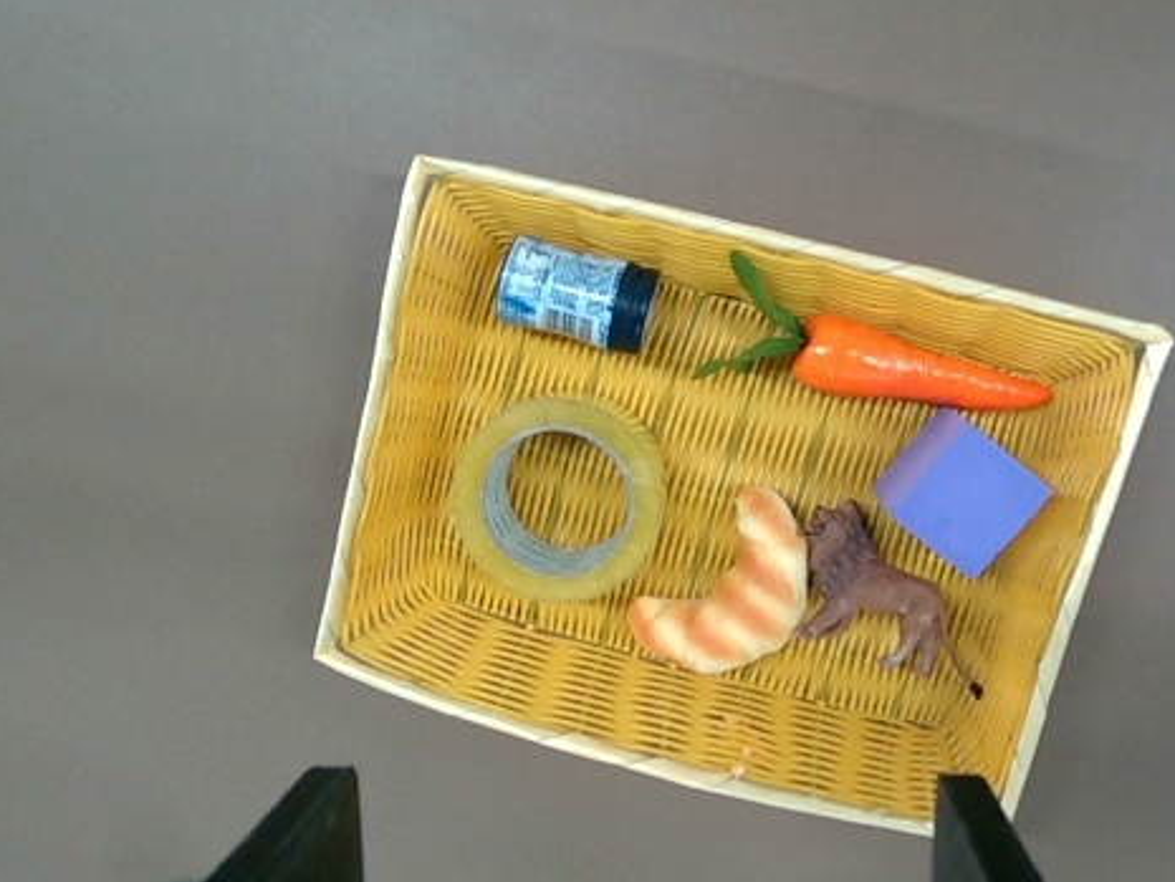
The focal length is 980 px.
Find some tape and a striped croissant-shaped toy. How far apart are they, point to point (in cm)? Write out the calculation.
Tape: pixel (544, 569), depth ≈ 52.9 cm
Striped croissant-shaped toy: pixel (746, 620), depth ≈ 53.8 cm
Gap across the image ≈ 11.3 cm
Depth gap = 53.8 − 52.9 = 0.9 cm
Total distance = √(gap across the image² + depth gap²) = √(11.3² + 0.9²) = 11.3 cm
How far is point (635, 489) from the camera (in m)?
0.516
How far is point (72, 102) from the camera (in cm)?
55.4
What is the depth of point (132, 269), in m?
0.566
